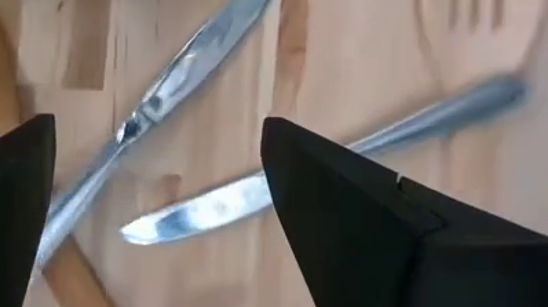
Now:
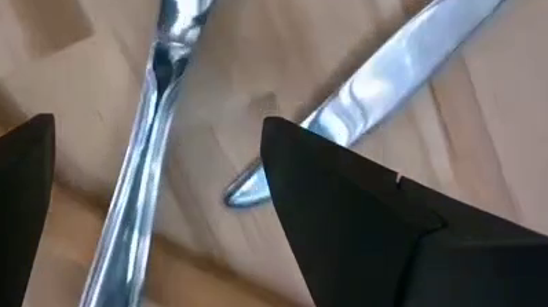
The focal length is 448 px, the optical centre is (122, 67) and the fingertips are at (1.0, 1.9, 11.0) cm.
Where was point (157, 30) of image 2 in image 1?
[138, 106]
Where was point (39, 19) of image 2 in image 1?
[78, 66]
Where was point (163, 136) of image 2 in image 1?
[108, 172]
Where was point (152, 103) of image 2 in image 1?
[114, 147]
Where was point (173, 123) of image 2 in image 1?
[118, 166]
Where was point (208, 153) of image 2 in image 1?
[126, 196]
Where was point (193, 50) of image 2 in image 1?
[151, 127]
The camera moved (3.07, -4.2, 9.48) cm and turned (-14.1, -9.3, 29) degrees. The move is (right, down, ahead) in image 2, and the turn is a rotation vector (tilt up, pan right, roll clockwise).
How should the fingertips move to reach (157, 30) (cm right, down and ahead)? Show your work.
Match in image 1: (138, 106)
Lens distortion: small
With the camera's turn undone = (138, 106) rotated by (14.1, 9.3, -29) degrees = (199, -33)
Shift in y = -33 - 30 = -63 px
Pixels from centre = -33 - 67 = -100 px
Depth = (focal length · move down - pixels from centre · move ahead) / shift = (448 · (-4.2) - (-100) · 9.48) / (-63) = (-1881.6 - (-948)) / (-63) = -933.6 / (-63) = 14.8 cm
Right of the camera = (x - centre x) · depth / focal length = (157 - 122) · 14.8 / 448 = 1.2 cm
Down from the camera = (y - centre y) · depth / focal length = (30 - 67) · 14.8 / 448 = -1.2 cm
Offset = (right, down, depth) - fingertips = (1.2, -1.2, 14.8) - (1.0, 1.9, 11.0) = (0.2, -3.1, 3.8) cm
Between the fingers? no
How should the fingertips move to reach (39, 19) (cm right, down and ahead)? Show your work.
Match in image 1: (78, 66)
Lens distortion: small
With the camera's turn undone = (78, 66) rotated by (14.1, 9.3, -29) degrees = (125, -38)
Shift in x = 125 - 39 = 86 px
Pixels from centre = 125 - 122 = 3 px
Depth = (focal length · move right - pixels from centre · move ahead) / shift = (448 · 3.07 - 3 · 9.48) / 86 = (1375.36 - 28.44) / 86 = 1346.92 / 86 = 15.7 cm
Right of the camera = (x - centre x) · depth / focal length = (39 - 122) · 15.7 / 448 = -2.9 cm
Down from the camera = (y - centre y) · depth / focal length = (19 - 67) · 15.7 / 448 = -1.7 cm
Offset = (right, down, depth) - fingertips = (-2.9, -1.7, 15.7) - (1.0, 1.9, 11.0) = (-3.9, -3.6, 4.7) cm
Between the fingers? no
